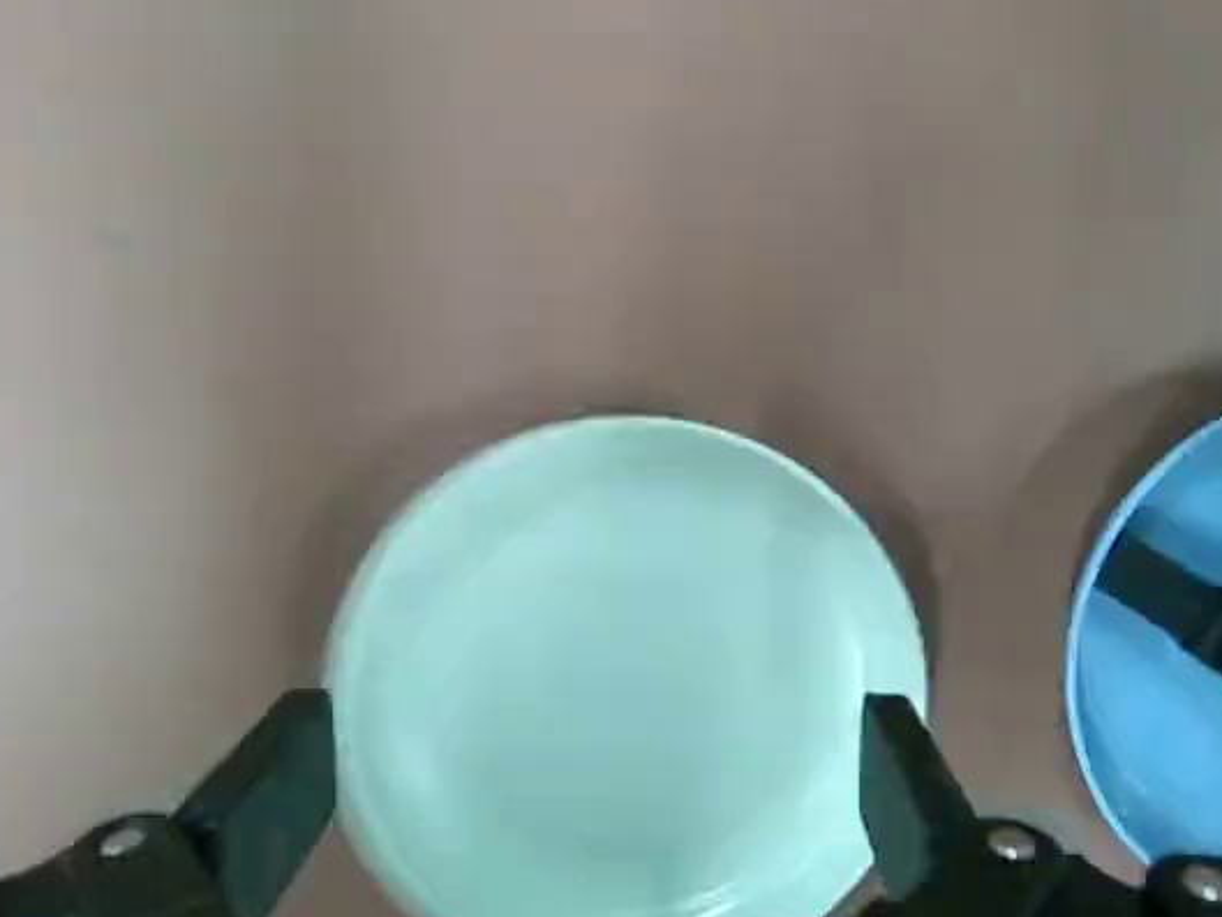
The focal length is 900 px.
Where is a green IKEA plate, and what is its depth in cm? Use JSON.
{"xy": [608, 650], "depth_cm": 32.3}
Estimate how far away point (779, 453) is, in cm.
32.7
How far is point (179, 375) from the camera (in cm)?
31.3
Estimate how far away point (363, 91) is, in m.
0.308
